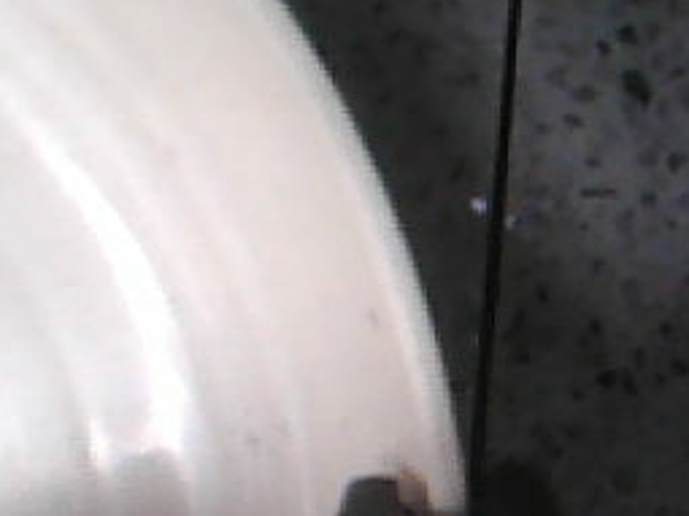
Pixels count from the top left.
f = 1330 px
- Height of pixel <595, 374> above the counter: 0.0 inches
